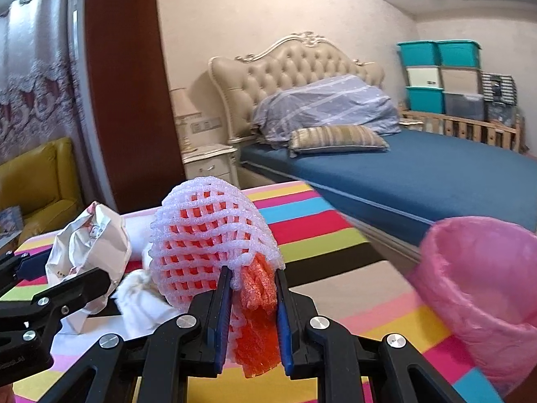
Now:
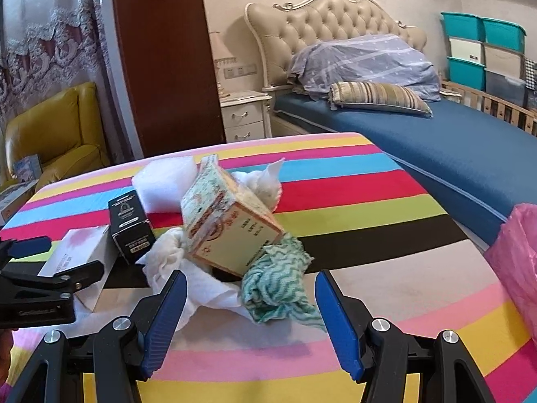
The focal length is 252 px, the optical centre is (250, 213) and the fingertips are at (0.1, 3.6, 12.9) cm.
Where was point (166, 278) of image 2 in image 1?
[131, 305]
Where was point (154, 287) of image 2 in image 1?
[124, 313]
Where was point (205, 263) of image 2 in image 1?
[160, 293]
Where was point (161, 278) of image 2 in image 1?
[128, 305]
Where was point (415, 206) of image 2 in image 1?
[340, 239]
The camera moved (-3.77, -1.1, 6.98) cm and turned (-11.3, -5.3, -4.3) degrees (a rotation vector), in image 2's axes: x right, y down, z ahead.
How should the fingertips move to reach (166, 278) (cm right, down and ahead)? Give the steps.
In image 1: (131, 305)
Lens distortion: too large to triangulate
Estimated depth: about 16.5 cm
Right of the camera: about -5.9 cm
Down from the camera: about 4.5 cm
From the fingertips = (right, down, depth) - fingertips = (-5.9, 4.5, 16.5) - (0.1, 3.6, 12.9) = (-6.0, 0.9, 3.6) cm
Between the fingers? no
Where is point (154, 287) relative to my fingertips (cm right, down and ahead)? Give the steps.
In image 1: (124, 313)
Lens distortion: too large to triangulate
Estimated depth: about 17.1 cm
Right of the camera: about -7.1 cm
Down from the camera: about 5.4 cm
From the fingertips = (right, down, depth) - fingertips = (-7.1, 5.4, 17.1) - (0.1, 3.6, 12.9) = (-7.2, 1.8, 4.2) cm
Between the fingers? no
